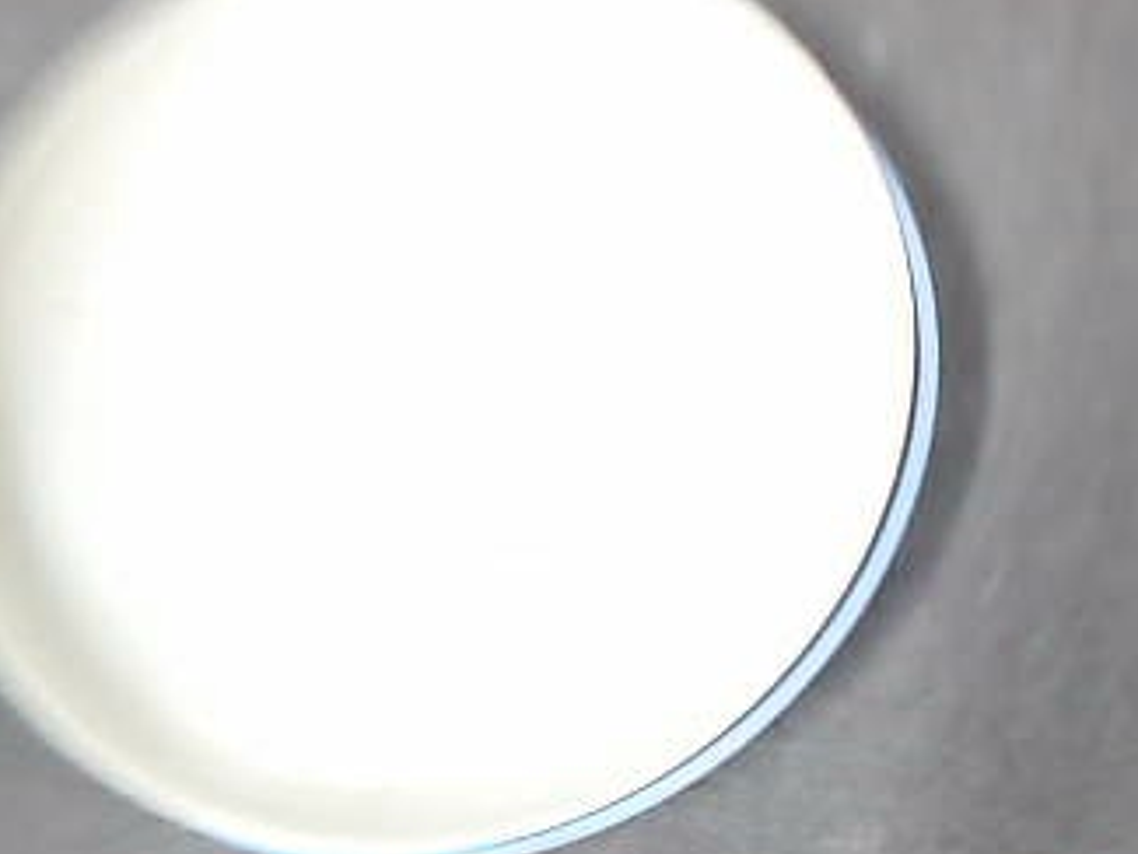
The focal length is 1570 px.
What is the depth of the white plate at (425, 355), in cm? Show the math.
Physical size ≈ 20.9 cm
Edge pixels: (61, 745), (779, 27)
Size in the image = √((779 - 61)² + (745 - 27)²) = 1015 px
Depth = focal length · physical size / size in the image = 1570 · 20.9 / 1015 = 32.3 cm
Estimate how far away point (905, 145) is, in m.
0.341
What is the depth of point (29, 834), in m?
0.345
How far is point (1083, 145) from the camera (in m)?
0.330
